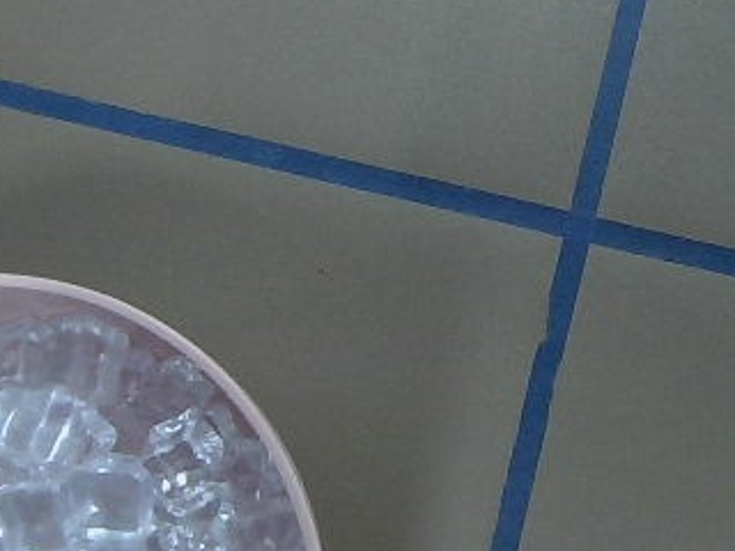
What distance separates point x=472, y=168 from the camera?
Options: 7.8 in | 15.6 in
15.6 in
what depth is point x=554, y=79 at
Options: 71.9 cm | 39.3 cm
39.3 cm
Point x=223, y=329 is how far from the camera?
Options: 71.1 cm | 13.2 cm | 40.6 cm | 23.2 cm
40.6 cm
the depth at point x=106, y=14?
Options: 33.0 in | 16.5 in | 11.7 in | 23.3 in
16.5 in
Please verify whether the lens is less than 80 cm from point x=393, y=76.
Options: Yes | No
Yes
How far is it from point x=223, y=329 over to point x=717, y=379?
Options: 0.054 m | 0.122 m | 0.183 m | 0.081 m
0.183 m
